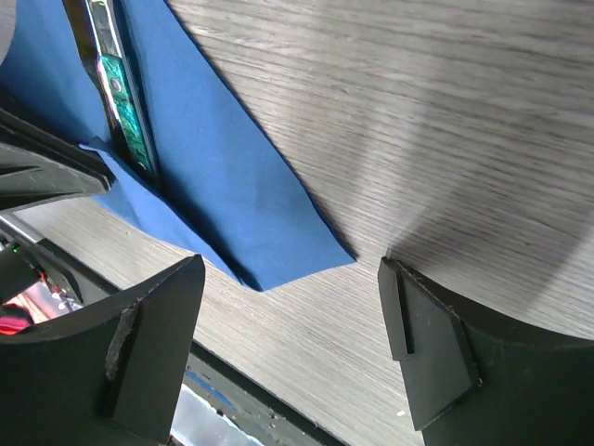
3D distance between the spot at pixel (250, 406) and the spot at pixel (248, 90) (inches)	13.1
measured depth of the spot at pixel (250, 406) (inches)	14.6
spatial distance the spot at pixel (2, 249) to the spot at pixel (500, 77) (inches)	24.1
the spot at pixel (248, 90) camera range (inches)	5.5
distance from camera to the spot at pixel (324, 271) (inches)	7.0
